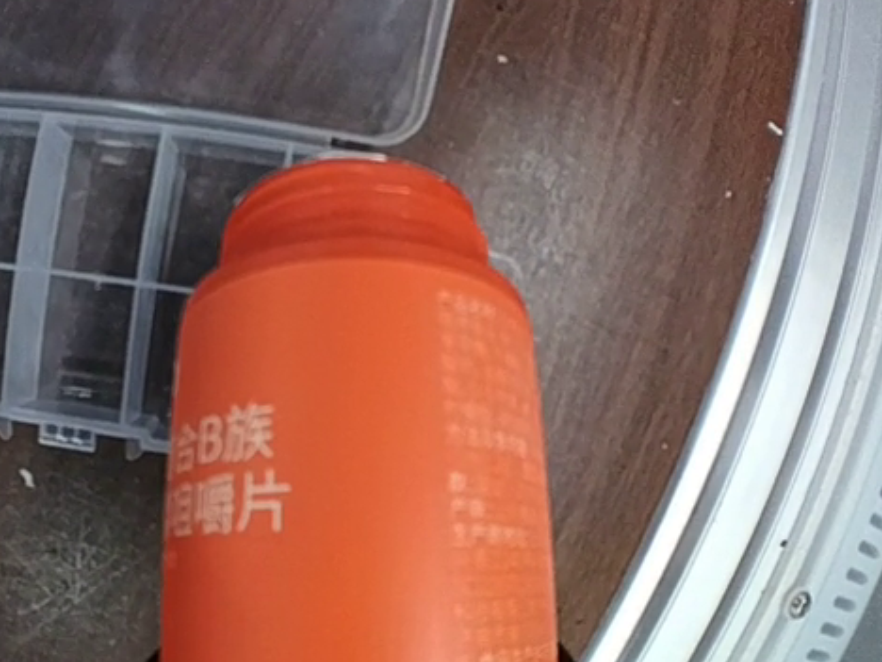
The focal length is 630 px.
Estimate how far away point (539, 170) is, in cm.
14.6
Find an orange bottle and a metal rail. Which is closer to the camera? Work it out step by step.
Orange bottle: pixel (357, 500), depth ≈ 6.0 cm
Metal rail: pixel (790, 444), depth ≈ 16.6 cm
Depths: 6.0 < 16.6
Closer: orange bottle
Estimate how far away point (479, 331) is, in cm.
7.1
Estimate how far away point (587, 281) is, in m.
0.150
